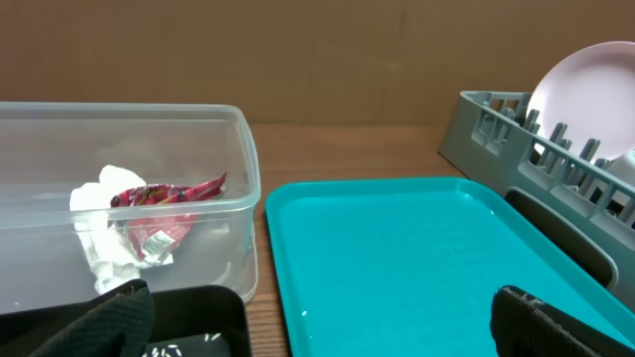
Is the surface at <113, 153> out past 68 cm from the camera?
no
